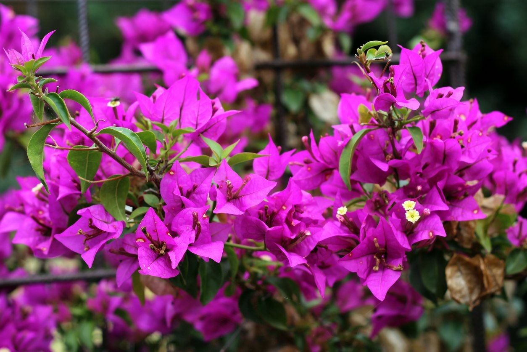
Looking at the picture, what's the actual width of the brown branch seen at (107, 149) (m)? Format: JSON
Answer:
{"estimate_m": 0.004}
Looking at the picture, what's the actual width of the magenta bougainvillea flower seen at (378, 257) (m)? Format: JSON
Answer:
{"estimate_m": 0.039}
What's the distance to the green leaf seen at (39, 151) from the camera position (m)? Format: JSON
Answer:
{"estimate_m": 0.487}
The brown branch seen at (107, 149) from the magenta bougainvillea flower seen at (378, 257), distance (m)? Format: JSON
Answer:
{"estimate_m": 0.167}
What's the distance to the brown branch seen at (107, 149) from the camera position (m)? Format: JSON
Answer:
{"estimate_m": 0.497}
